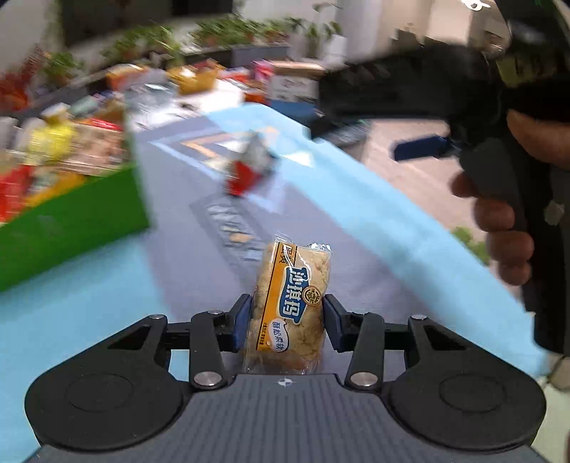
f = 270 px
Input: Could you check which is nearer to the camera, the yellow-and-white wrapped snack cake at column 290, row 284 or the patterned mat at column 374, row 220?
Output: The yellow-and-white wrapped snack cake
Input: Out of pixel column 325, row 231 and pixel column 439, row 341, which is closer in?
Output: Pixel column 439, row 341
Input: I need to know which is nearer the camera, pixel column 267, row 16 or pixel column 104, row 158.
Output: Pixel column 104, row 158
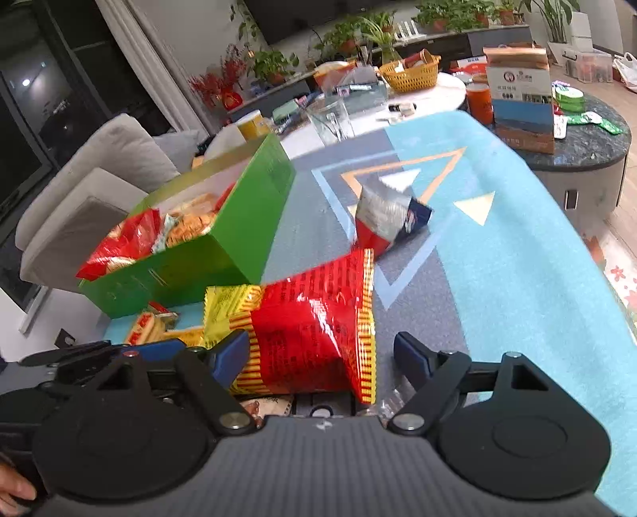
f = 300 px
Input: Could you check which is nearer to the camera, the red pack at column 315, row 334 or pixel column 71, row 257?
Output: The red pack at column 315, row 334
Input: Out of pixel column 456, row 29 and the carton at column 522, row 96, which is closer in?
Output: The carton at column 522, row 96
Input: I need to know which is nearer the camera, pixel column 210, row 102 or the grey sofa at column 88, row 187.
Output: The grey sofa at column 88, row 187
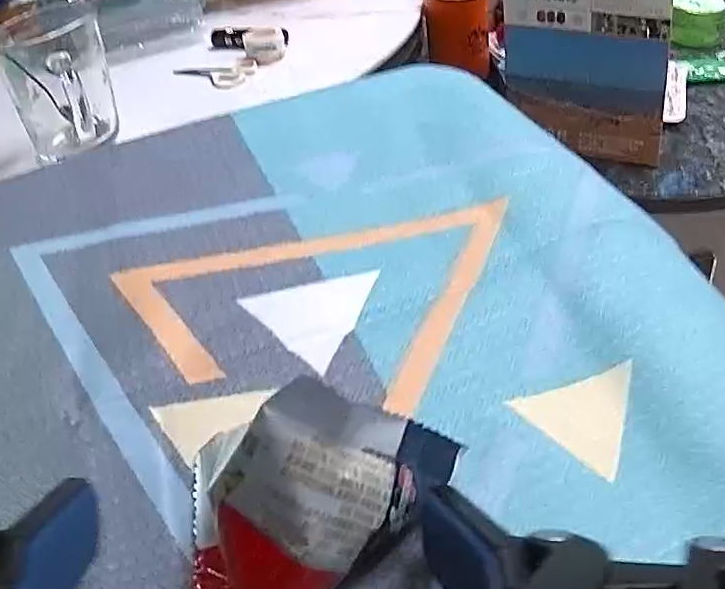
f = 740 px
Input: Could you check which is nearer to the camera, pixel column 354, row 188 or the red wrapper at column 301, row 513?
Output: The red wrapper at column 301, row 513
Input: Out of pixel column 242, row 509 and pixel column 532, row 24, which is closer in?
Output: Pixel column 242, row 509
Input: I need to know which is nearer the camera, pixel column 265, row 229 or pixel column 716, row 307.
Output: Pixel column 716, row 307
